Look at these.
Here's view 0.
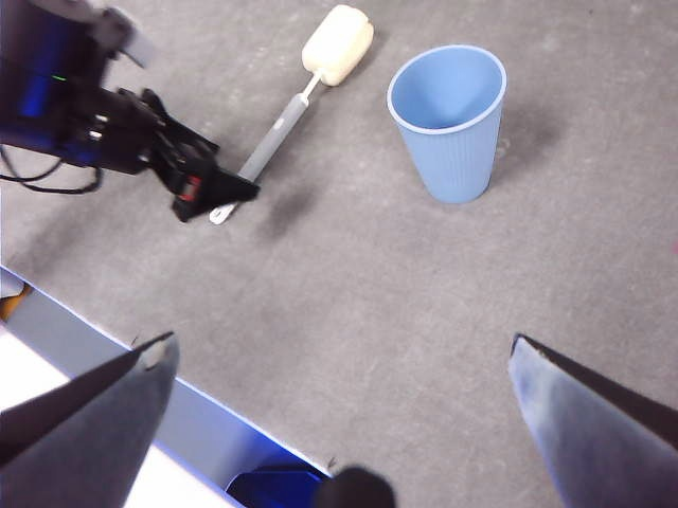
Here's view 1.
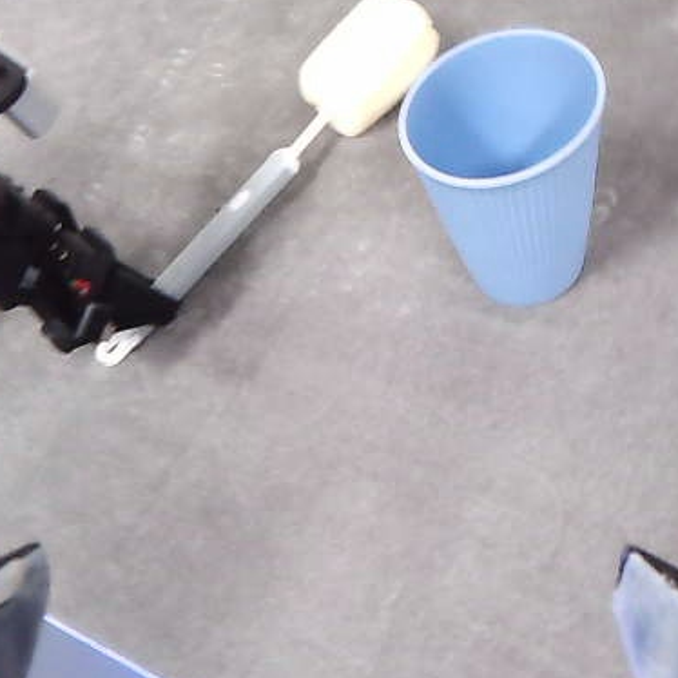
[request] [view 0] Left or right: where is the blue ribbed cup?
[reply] right
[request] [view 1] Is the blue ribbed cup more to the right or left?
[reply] right
